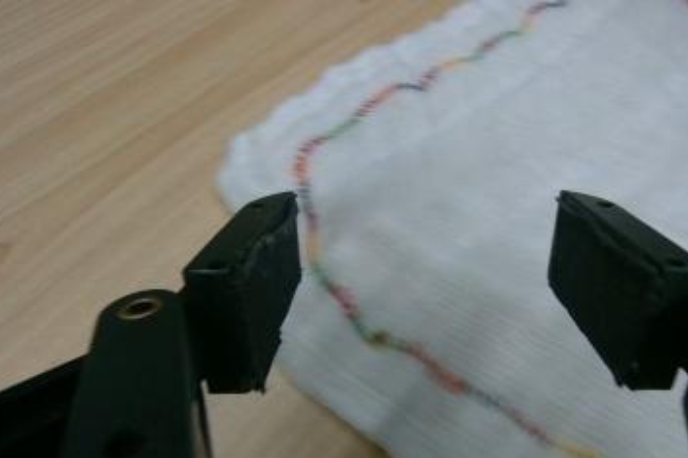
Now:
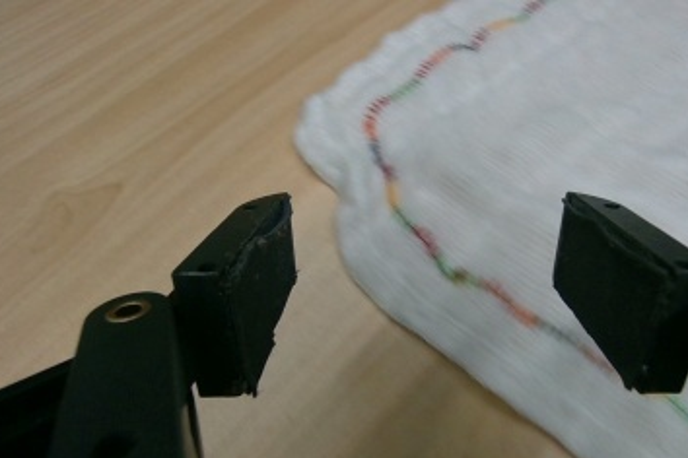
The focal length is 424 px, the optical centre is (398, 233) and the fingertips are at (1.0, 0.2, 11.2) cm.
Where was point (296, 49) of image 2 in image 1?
[226, 81]
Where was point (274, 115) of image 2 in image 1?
[199, 162]
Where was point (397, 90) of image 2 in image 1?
[333, 129]
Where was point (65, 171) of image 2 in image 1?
out of view
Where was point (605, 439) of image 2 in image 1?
out of view
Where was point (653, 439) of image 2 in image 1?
out of view
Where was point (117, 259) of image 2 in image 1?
out of view
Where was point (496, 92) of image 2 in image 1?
[442, 138]
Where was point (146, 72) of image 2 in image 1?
[53, 108]
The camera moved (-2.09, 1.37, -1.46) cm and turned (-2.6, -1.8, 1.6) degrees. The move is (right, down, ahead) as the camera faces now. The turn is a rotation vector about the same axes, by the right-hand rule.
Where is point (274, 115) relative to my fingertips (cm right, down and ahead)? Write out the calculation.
Match in image 1: (199, 162)
Lens distortion: small
Without the rotation = (199, 162) rotated by (2.6, 1.8, -1.6) degrees = (211, 149)
Parallax in x = 211 - 274 = -63 px
Pixels from centre = 211 - 398 = -187 px
Depth = (focal length × move right - pixels from centre × move ahead) / parallax = (424 × (-2.09) - (-187) × (-1.46)) / (-63) = (-886.16 - 273.02) / (-63) = -1159.18 / (-63) = 18.4 cm
Right of the camera = (x - centre x) × depth / focal length = (274 - 398) × 18.4 / 424 = -5.4 cm
Down from the camera = (y - centre y) × depth / focal length = (115 - 233) × 18.4 / 424 = -5.1 cm
Offset = (right, down, depth) - fingertips = (-5.4, -5.1, 18.4) - (1.0, 0.2, 11.2) = (-6.4, -5.3, 7.2) cm
If I closed now, would that point be between the fingertips? no
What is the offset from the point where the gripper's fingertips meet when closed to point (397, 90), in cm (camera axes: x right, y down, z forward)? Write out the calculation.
Match in image 1: (333, 129)
Lens distortion: small
Without the rotation = (333, 129) rotated by (2.6, 1.8, -1.6) degrees = (343, 111)
Parallax in x = 343 - 397 = -54 px
Pixels from centre = 343 - 398 = -55 px
Depth = (focal length × move right - pixels from centre × move ahead) / parallax = (424 × (-2.09) - (-55) × (-1.46)) / (-54) = (-886.16 - 80.3) / (-54) = -966.46 / (-54) = 17.9 cm
Right of the camera = (x - centre x) × depth / focal length = (397 - 398) × 17.9 / 424 = 0.0 cm
Down from the camera = (y - centre y) × depth / focal length = (90 - 233) × 17.9 / 424 = -6.0 cm
Offset = (right, down, depth) - fingertips = (0.0, -6.0, 17.9) - (1.0, 0.2, 11.2) = (-1.0, -6.2, 6.7) cm
If I closed now, would that point be between the fingertips? no
